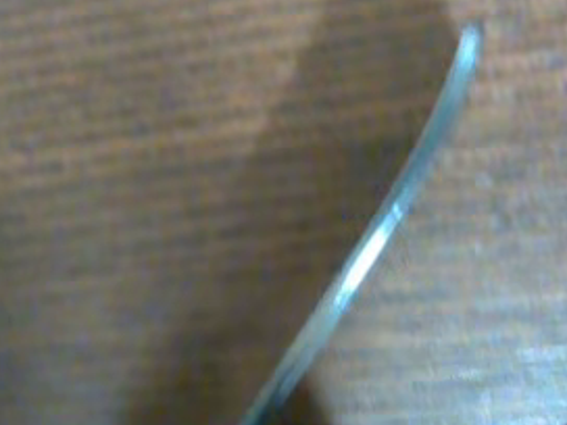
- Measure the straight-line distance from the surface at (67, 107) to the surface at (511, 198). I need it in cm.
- approx 6.1cm
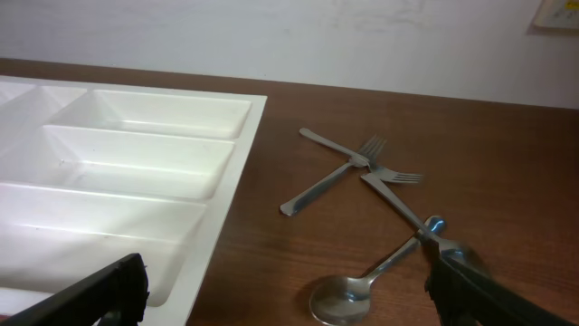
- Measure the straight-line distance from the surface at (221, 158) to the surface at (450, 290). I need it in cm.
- approx 29.9cm
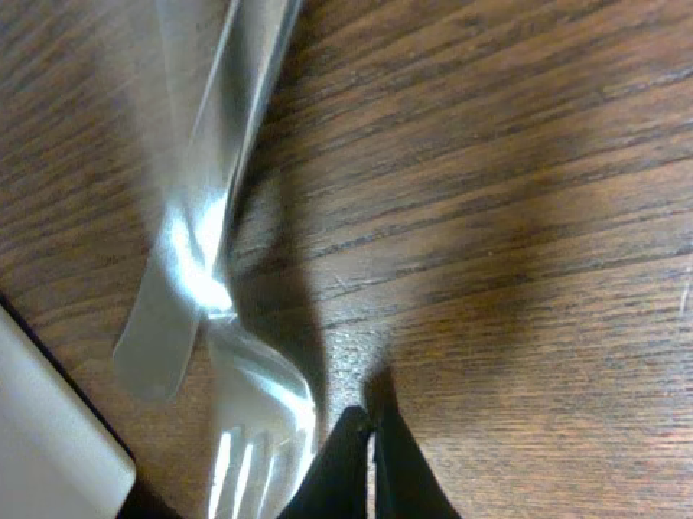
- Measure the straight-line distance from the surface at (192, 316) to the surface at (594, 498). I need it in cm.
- approx 8.7cm
